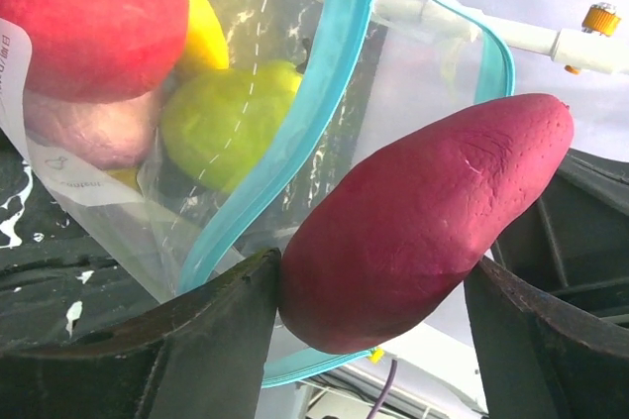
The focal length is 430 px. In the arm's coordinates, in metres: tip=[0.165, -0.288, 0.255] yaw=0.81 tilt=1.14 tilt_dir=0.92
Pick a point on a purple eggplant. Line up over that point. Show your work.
Purple eggplant: at (430, 211)
Where the gripper would land: left of the image
Error right in the image ≈ -0.003 m
Error up in the image ≈ 0.035 m
Image right, in the arm's axes = (cos(yaw), sin(yaw)) = (cos(0.81), sin(0.81)) = (0.689, 0.724)
Image up, in the arm's axes = (-sin(yaw), cos(yaw)) = (-0.724, 0.689)
Move = error right * image right + error up * image up = -0.003 * (0.689, 0.724) + 0.035 * (-0.724, 0.689) = (-0.027, 0.022) m
New position = tip + move = (0.165, -0.288) + (-0.027, 0.022) = (0.138, -0.266) m
Distance to move = sqrt((-0.027)^2 + 0.022^2) = 0.035 m
Already lined up (within 0.02 m)? 0.035 >= 0.02, so no
